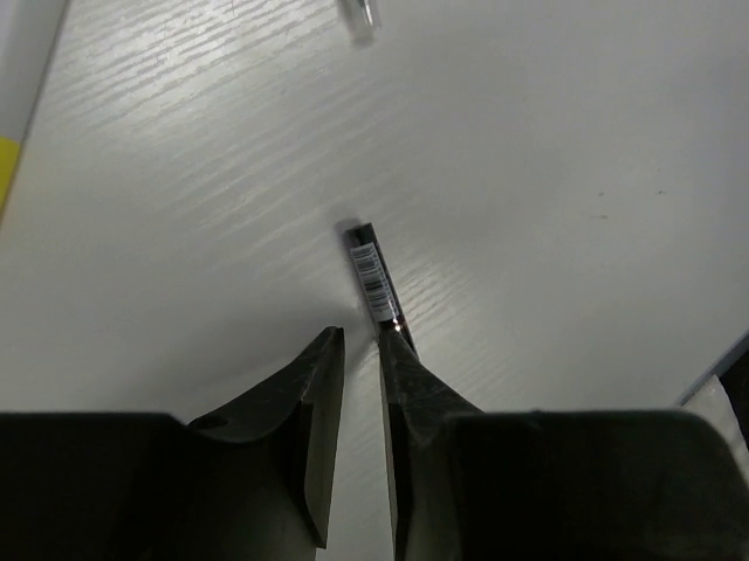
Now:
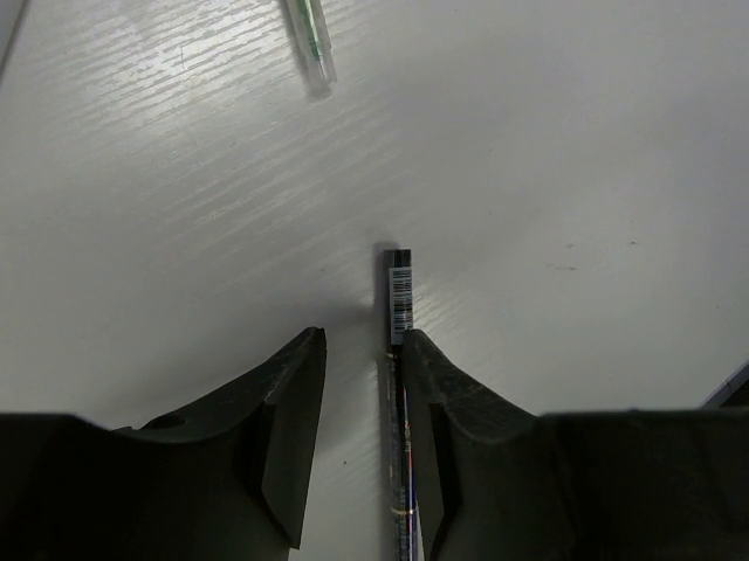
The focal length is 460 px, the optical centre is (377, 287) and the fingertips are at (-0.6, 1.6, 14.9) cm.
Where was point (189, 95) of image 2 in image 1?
[239, 42]
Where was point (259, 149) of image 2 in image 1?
[307, 97]
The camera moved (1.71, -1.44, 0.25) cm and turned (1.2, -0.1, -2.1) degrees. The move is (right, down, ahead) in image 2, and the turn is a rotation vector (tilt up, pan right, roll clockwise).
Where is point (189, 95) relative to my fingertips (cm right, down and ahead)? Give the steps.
Match in image 1: (239, 42)
Lens distortion: small
With the camera's turn undone = (239, 42) rotated by (-1.2, 0.1, 2.1) degrees = (250, 50)
Parallax in x = 250 - 189 = 61 px
Pixels from centre = 250 - 377 = -127 px
Depth = (focal length * move right - pixels from centre * move ahead) / parallax = (460 * 1.71 - (-127) * 0.25) / 61 = (786.6 - (-31.75)) / 61 = 818.35 / 61 = 13.4 cm
Right of the camera ≈ -5.6 cm
Down from the camera ≈ -5.7 cm
Offset = (right, down, depth) - fingertips = (-5.6, -5.7, 13.4) - (-0.6, 1.6, 14.9) = (-5.0, -7.3, -1.5) cm
If I closed now, would that point be between the fingertips? no
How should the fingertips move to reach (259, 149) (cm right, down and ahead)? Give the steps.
Match in image 1: (307, 97)
Lens distortion: small
With the camera's turn undone = (307, 97) rotated by (-1.2, 0.1, 2.1) degrees = (315, 106)
Parallax in x = 315 - 259 = 56 px
Pixels from centre = 315 - 377 = -62 px
Depth = (focal length * move right - pixels from centre * move ahead) / parallax = (460 * 1.71 - (-62) * 0.25) / 56 = (786.6 - (-15.5)) / 56 = 802.1 / 56 = 14.3 cm
Right of the camera = (x - centre x) * depth / focal length = (259 - 377) * 14.3 / 460 = -3.7 cm
Down from the camera = (y - centre y) * depth / focal length = (149 - 287) * 14.3 / 460 = -4.3 cm
Offset = (right, down, depth) - fingertips = (-3.7, -4.3, 14.3) - (-0.6, 1.6, 14.9) = (-3.1, -5.9, -0.6) cm
If I closed now, would that point be between the fingertips? no
